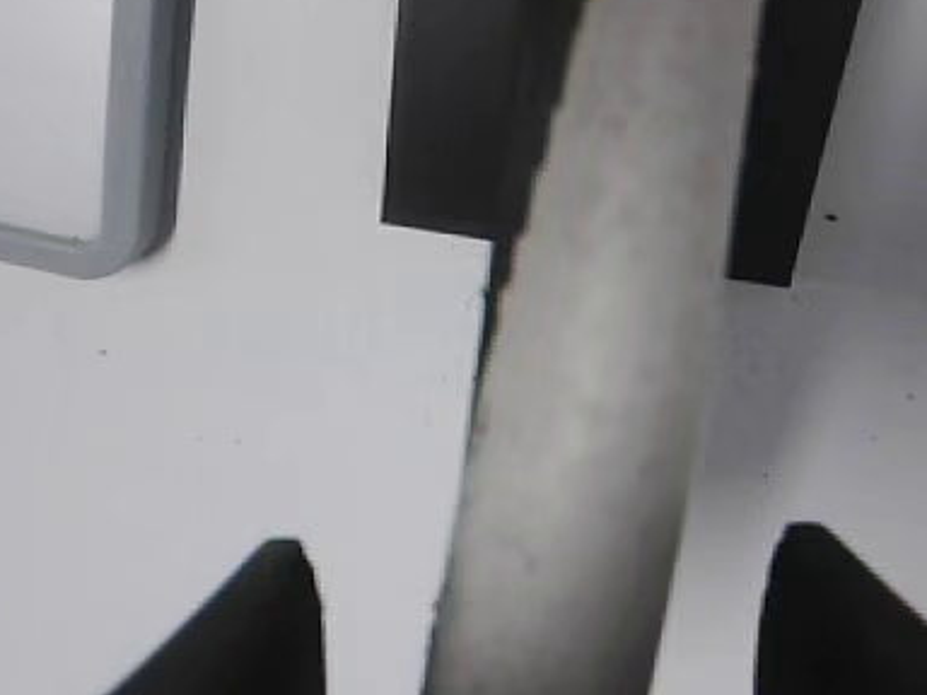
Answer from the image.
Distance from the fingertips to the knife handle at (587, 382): 4.7 centimetres.
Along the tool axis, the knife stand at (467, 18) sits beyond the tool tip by 11.3 centimetres.
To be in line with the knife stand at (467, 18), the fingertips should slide 1.1 centimetres left.
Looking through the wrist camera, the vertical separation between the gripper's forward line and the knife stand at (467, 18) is 4.6 centimetres up.
